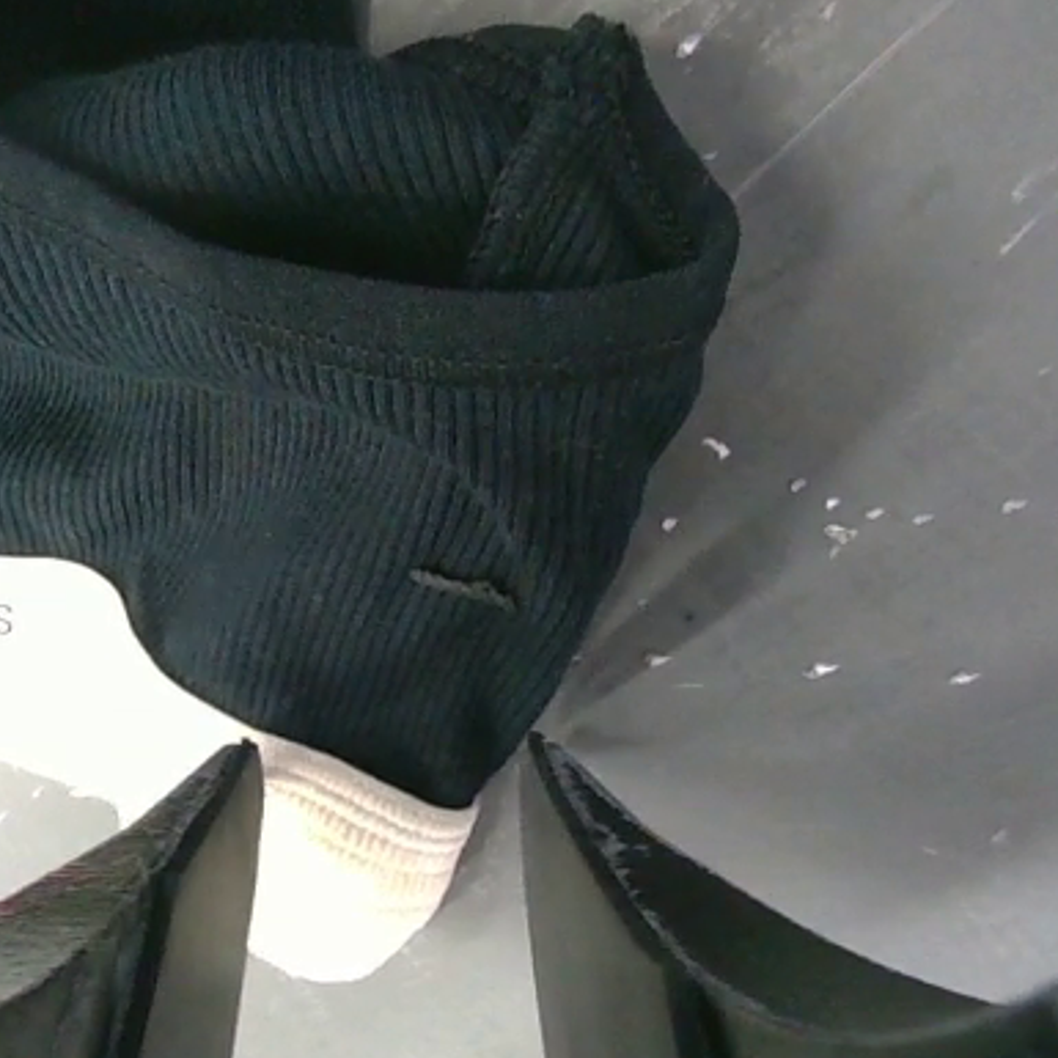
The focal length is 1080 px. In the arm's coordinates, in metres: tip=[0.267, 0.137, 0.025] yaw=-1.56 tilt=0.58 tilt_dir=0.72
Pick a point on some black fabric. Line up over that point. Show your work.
Black fabric: pixel (67, 254)
Spot straight below the gripper: (390, 765)
Gap right in the picture ≈ -0.031 m
Gap up in the picture ≈ 0.067 m
Picture right, in the arm's axes = (cos(yaw), sin(yaw)) = (cos(-1.56), sin(-1.56)) = (0.011, -1.000)
Picture up, in the arm's axes = (-sin(yaw), cos(yaw)) = (1.000, 0.011)
Move = gap right × picture right + gap up × picture up = -0.031 × (0.011, -1.000) + 0.067 × (1.000, 0.011) = (0.067, 0.032) m
Goal = tip + move = (0.267, 0.137) + (0.067, 0.032) = (0.334, 0.169) m
Distance to move = √(0.067² + 0.032²) = 0.074 m
Lined up before moving (within 0.02 m)? 0.074 ≥ 0.02, so no
